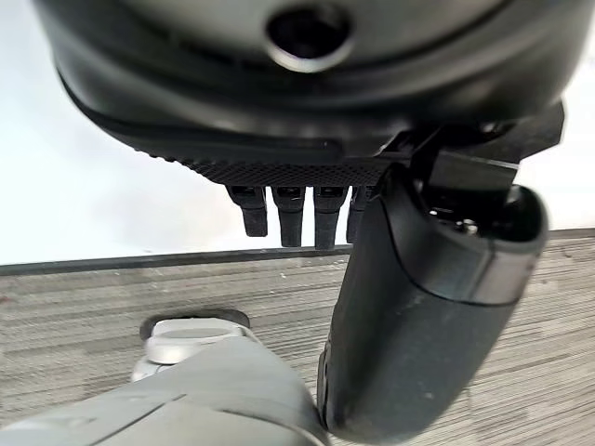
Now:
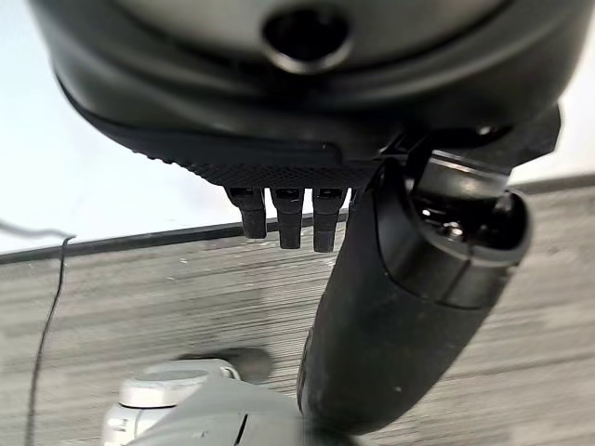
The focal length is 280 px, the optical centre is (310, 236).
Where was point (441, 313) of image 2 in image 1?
on the gripper
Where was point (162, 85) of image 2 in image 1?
on the gripper
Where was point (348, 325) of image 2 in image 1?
on the gripper
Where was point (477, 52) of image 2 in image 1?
on the gripper
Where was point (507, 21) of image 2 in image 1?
on the gripper
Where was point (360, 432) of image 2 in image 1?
on the gripper
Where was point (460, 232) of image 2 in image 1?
on the gripper
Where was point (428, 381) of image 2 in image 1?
on the gripper
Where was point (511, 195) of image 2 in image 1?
on the gripper
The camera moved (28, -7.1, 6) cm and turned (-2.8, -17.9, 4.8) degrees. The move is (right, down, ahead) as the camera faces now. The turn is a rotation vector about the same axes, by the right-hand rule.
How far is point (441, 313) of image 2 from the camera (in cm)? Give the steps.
Match in image 1: it moves with the camera, so can't triangulate
Estimated depth ≈ 4.7 cm
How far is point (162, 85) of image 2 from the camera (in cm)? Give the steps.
Match in image 1: it moves with the camera, so can't triangulate
Estimated depth ≈ 4.0 cm
